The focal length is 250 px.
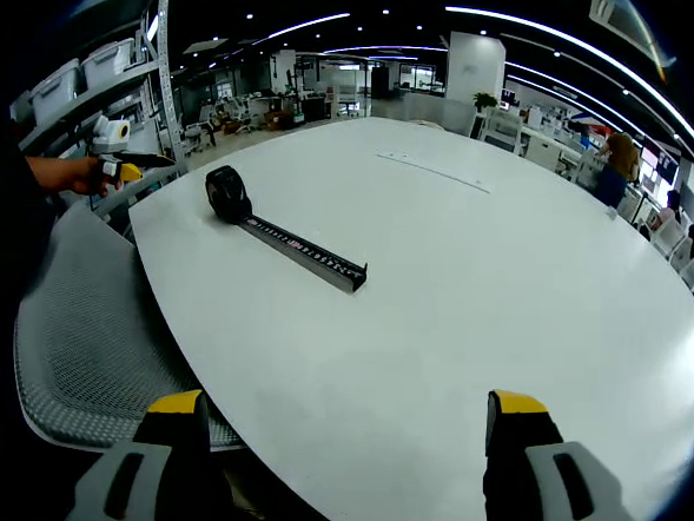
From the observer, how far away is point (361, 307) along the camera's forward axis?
251mm

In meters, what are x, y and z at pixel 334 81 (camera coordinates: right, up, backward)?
(-0.309, 4.150, -4.680)

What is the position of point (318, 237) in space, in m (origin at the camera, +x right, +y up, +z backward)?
(-0.039, 0.032, -0.340)

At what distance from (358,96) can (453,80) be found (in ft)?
7.249

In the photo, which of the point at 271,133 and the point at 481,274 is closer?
the point at 481,274

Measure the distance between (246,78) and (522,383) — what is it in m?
6.323

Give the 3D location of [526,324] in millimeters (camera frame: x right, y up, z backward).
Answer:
(206, -70, -225)

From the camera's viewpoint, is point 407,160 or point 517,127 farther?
point 517,127

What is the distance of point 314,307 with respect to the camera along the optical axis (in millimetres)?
252

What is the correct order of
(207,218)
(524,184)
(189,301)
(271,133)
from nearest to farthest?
(189,301), (207,218), (524,184), (271,133)

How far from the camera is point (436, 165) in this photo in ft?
1.898

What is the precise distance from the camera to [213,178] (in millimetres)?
334

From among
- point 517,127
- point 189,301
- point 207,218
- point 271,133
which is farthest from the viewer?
point 271,133

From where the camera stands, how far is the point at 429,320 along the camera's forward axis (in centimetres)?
23.8

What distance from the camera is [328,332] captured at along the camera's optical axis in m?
0.228

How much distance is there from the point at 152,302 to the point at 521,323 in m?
0.474

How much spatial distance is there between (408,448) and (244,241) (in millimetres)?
324

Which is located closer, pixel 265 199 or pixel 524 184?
pixel 265 199

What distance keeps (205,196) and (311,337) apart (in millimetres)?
426

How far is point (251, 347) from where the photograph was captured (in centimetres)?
21.4

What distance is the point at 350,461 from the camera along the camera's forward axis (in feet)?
0.458

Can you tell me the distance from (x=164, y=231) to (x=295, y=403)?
0.402 m

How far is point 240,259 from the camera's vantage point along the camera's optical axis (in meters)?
0.309
